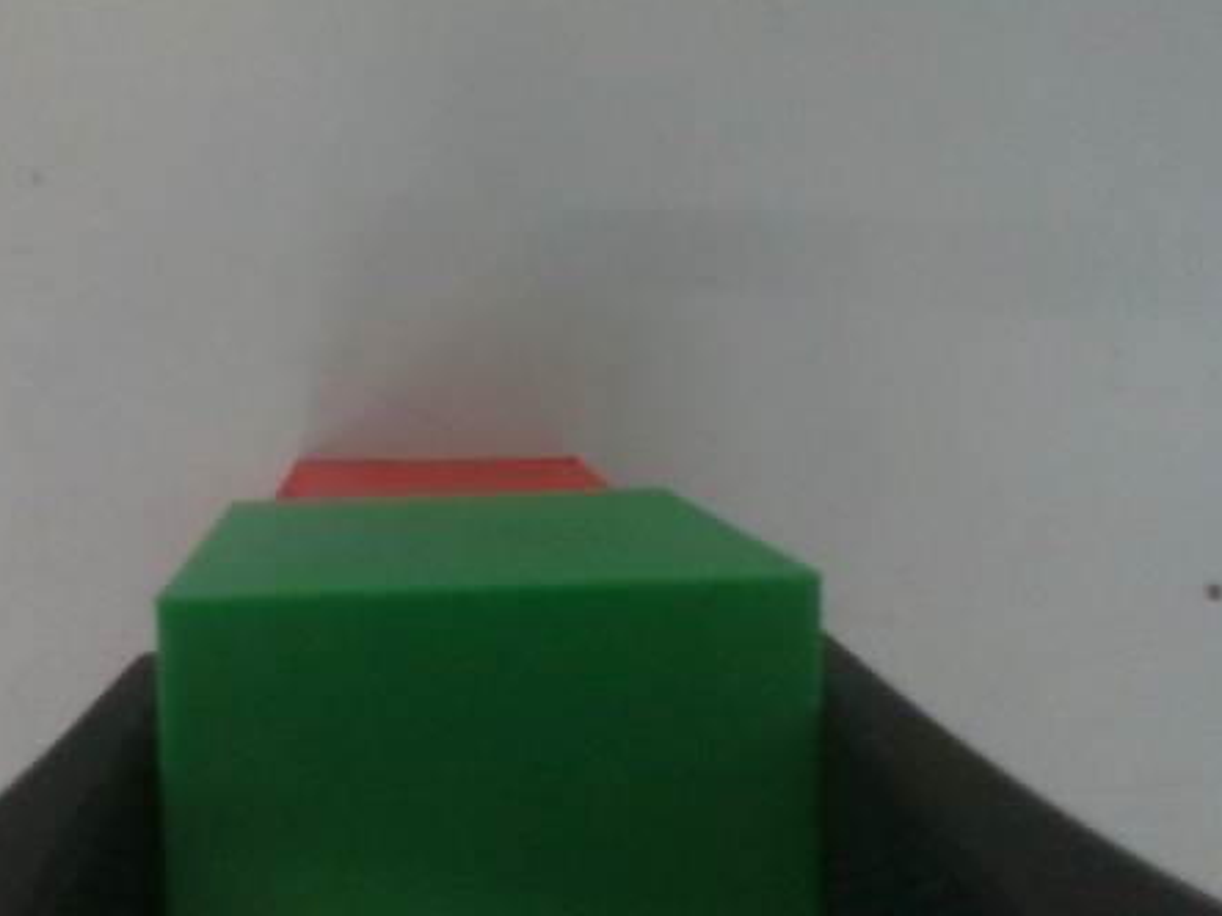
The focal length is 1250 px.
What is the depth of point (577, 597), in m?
0.095
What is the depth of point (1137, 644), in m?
0.225
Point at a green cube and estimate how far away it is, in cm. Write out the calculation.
Location: (492, 680)
Edge pixels: (161, 703), (817, 703)
Span in the image = 817 - 161 = 656 px
Physical span ≈ 5.2 cm
Depth = focal length · physical span / span in the image = 1250 · 5.2 / 656 = 9.9 cm
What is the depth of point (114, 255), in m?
0.207
